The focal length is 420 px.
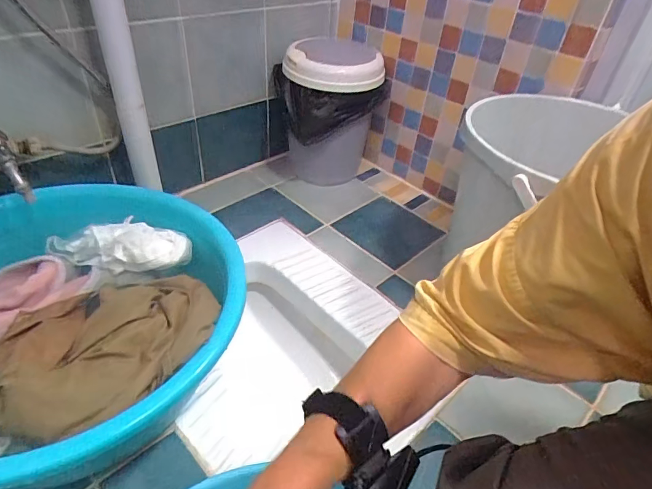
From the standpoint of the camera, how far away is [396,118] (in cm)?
109.0

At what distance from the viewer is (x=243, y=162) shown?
115.1cm

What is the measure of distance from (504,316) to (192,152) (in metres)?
0.910

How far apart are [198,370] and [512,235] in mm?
361

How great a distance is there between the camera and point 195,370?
48.0cm

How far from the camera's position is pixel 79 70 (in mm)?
703

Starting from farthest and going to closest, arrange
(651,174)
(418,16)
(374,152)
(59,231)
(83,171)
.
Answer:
1. (374,152)
2. (418,16)
3. (83,171)
4. (59,231)
5. (651,174)

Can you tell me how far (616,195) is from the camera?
0.823 ft

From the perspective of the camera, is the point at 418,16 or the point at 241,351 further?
the point at 418,16

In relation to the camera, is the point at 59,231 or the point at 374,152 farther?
the point at 374,152

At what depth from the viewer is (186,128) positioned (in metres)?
0.965

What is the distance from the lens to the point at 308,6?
1033mm

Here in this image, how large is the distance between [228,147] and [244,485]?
818 millimetres

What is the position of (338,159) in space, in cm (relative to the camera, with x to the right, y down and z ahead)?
(3.2, -21.5, 106.7)

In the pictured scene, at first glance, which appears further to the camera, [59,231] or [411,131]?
[411,131]

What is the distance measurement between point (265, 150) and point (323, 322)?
21.29 inches

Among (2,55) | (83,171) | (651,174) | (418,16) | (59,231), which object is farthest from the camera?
(418,16)

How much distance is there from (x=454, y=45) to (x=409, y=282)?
0.514m

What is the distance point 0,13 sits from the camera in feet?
2.029

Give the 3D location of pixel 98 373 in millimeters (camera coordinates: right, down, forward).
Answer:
(-251, 143, 468)

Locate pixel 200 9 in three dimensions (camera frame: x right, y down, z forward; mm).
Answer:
(-247, -463, 833)

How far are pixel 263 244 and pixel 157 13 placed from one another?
540 mm

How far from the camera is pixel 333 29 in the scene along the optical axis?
1.071m
